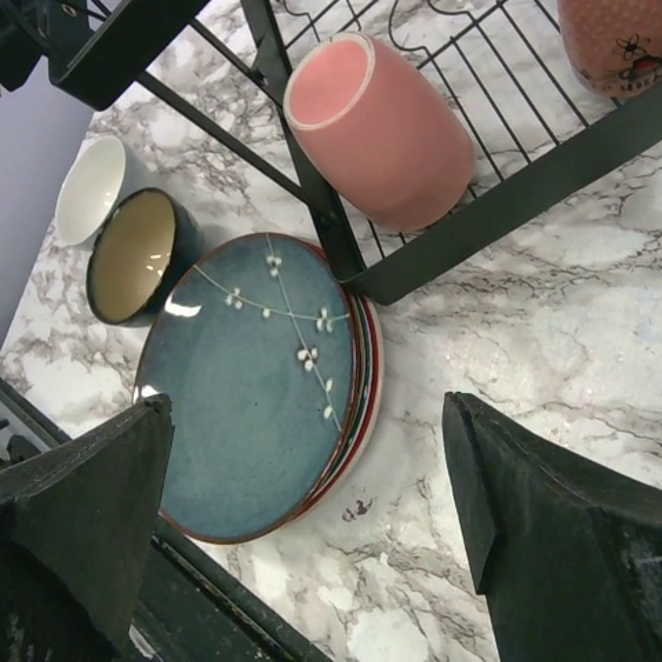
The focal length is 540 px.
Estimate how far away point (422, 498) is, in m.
0.33
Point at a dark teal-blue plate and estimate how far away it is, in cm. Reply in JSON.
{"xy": [251, 352], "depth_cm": 39.1}
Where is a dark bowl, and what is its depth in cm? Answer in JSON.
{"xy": [148, 244], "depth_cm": 49.8}
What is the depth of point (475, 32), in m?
0.39
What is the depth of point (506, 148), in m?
0.35
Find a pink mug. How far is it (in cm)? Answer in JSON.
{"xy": [371, 123], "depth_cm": 26.9}
